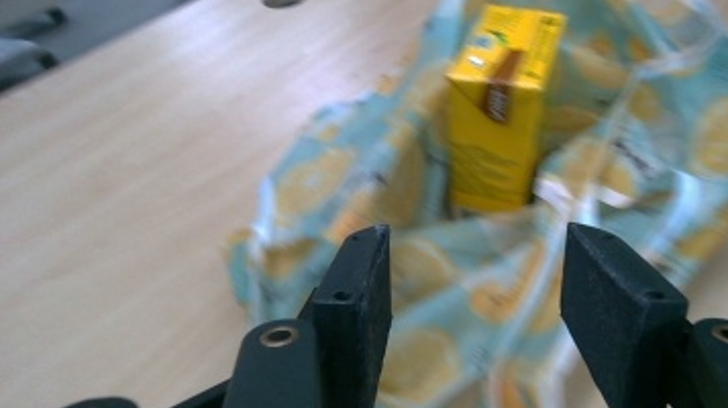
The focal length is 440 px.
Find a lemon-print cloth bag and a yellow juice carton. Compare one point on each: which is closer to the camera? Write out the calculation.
Lemon-print cloth bag: pixel (676, 125), depth ~ 23.1 cm
Yellow juice carton: pixel (500, 72), depth ~ 18.5 cm
Depths: 18.5 < 23.1
Closer: yellow juice carton
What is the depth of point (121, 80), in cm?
39.3
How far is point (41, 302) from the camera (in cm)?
26.0
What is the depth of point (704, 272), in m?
0.244
